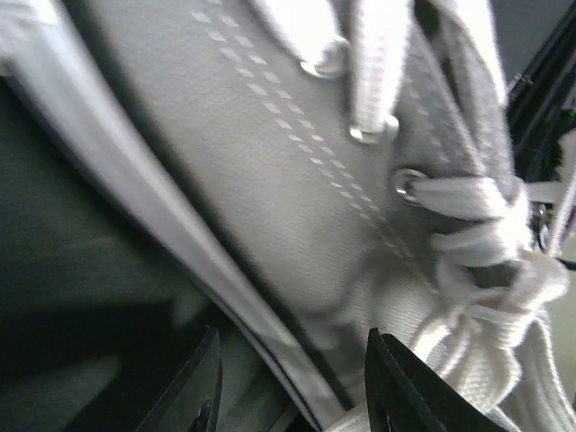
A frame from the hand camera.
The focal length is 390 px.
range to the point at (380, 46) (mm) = 65
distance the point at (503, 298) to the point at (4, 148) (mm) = 98
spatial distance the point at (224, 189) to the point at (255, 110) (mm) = 15
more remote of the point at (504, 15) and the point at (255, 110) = point at (504, 15)
